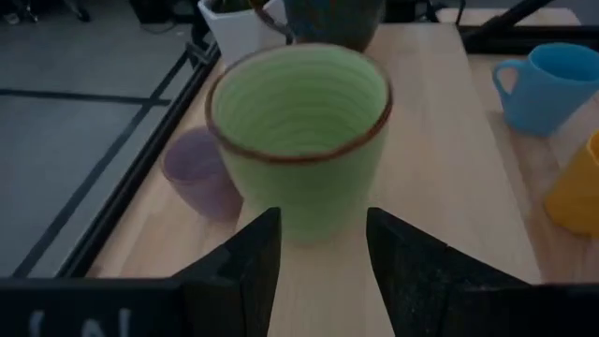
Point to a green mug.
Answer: 299,122
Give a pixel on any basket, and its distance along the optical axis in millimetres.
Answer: Not in frame.
